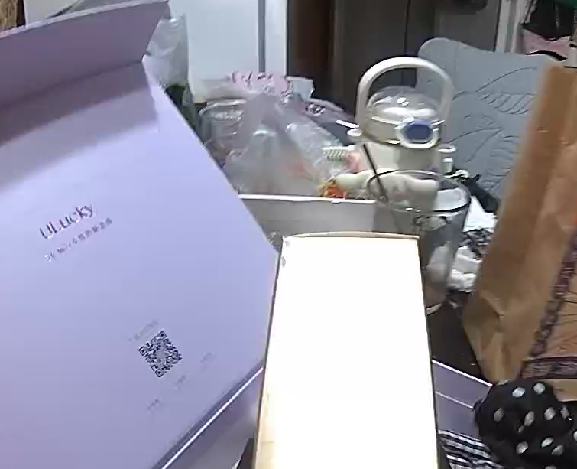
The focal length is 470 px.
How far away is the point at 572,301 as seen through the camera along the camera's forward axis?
0.846 ft

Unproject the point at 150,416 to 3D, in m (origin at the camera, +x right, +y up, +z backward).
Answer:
(-0.073, -0.090, -0.221)

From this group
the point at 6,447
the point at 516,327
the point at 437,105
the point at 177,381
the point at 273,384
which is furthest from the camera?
the point at 437,105

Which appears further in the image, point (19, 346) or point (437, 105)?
point (437, 105)

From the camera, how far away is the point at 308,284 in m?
0.11

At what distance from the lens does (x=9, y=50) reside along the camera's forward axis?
0.21 m

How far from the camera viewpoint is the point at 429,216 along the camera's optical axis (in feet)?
1.40

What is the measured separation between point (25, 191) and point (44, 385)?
104 millimetres

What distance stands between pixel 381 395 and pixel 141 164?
0.770 ft

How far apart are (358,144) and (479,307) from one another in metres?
0.22

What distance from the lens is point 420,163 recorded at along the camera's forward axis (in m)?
0.44

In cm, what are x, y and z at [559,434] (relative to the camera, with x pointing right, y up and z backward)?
(7.3, -5.1, -10.2)

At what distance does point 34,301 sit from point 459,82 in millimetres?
772

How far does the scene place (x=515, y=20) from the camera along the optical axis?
1.62 meters

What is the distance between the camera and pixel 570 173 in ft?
0.73

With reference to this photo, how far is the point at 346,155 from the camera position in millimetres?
474

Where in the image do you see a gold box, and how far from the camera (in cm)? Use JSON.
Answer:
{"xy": [346, 442], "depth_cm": 8.0}

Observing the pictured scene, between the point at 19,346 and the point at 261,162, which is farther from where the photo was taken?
the point at 261,162
